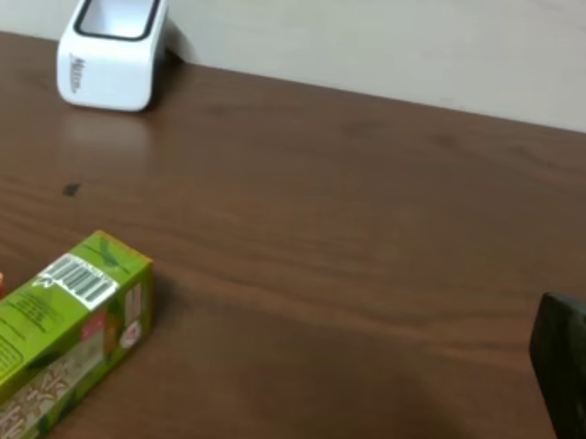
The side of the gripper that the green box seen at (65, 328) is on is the left.
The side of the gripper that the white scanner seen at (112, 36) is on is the left.
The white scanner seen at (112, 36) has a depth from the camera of 19 inches.
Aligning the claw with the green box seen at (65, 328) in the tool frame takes 3 inches left and 3 inches down.
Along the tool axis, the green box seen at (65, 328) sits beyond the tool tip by 4 inches.
